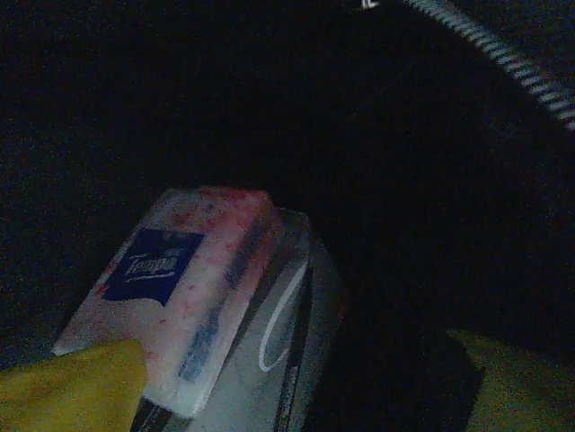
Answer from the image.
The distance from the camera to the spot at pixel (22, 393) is 6.2 cm.
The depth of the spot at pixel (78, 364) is 7.3 cm.
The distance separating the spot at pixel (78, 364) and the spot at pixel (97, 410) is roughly 1.0 cm.
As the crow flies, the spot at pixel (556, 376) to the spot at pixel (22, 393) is 10.2 cm.
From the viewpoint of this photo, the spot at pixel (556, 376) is 7.0 cm away.
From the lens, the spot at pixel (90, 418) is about 6.9 cm away.
